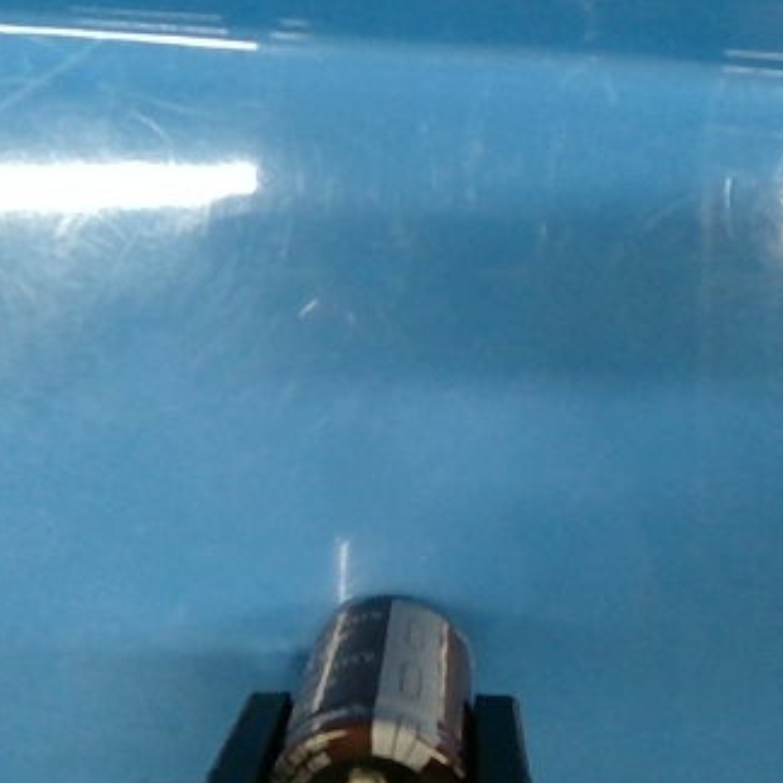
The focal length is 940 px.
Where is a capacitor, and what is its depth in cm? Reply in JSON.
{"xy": [375, 752], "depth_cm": 13.0}
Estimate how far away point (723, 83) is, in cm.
15.7
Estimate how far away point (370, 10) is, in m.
0.146
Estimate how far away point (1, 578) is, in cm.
16.9
